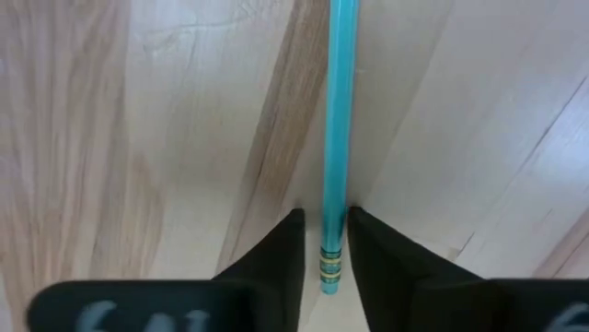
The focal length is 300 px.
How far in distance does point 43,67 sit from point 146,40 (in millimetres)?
33

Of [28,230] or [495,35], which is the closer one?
[495,35]

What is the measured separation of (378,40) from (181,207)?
0.081 m

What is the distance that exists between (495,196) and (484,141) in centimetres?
2.0

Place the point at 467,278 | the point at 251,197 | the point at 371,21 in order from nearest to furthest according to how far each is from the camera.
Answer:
the point at 467,278 → the point at 371,21 → the point at 251,197

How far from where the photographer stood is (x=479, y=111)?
0.086 m

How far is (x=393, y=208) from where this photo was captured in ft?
0.326

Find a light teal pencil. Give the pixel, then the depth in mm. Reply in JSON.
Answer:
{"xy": [336, 138], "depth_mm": 88}

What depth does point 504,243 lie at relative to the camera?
103 millimetres

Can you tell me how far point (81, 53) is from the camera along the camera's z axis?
0.084m

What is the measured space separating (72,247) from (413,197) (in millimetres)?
124

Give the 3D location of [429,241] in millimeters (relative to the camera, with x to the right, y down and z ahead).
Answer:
(46, 25, 104)

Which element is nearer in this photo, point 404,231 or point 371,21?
point 371,21

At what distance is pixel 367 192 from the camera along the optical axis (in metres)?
0.097

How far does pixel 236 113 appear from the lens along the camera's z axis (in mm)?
89

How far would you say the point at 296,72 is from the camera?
0.084 m

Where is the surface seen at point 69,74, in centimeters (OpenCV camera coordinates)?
(-6.7, -2.8, 8.6)

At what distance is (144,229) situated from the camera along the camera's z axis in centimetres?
10.6
